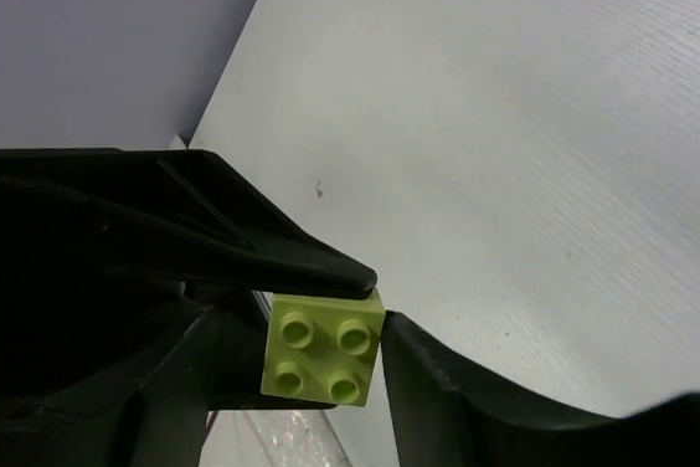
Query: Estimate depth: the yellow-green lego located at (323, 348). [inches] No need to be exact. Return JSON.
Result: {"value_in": 5}
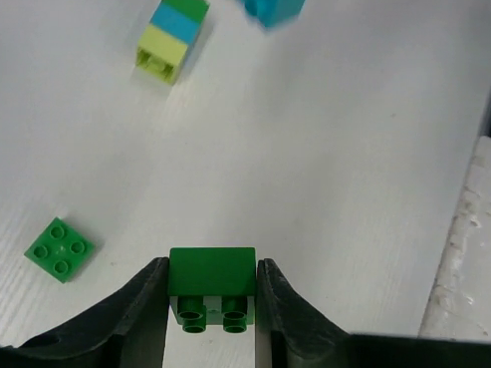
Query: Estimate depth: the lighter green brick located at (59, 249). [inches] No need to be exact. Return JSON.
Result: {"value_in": 10}
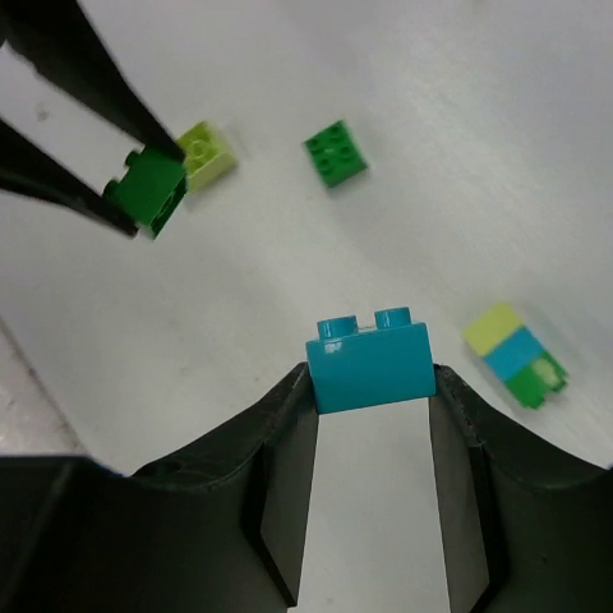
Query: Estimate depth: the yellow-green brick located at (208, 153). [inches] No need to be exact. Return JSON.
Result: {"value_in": 14}
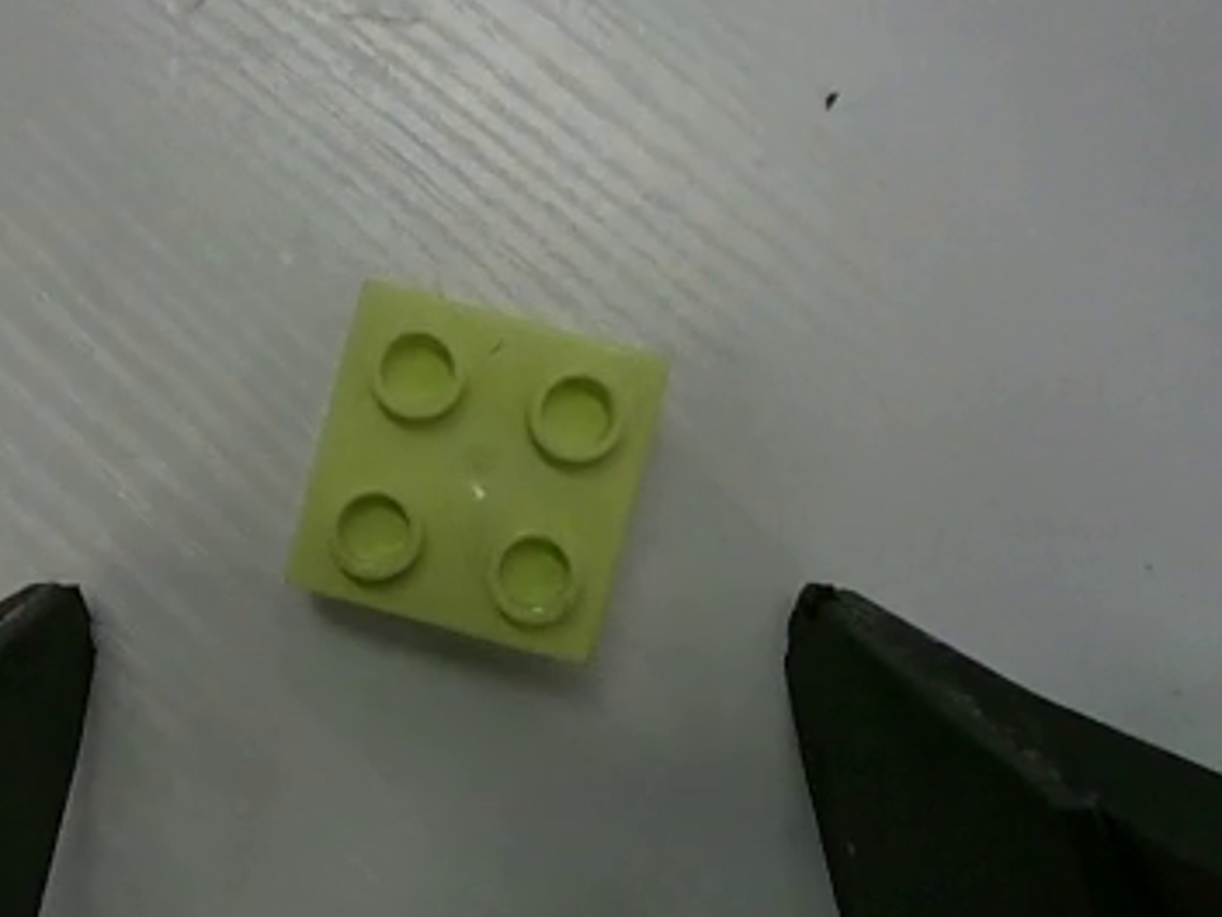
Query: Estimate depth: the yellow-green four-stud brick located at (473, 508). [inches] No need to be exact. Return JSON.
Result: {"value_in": 5}
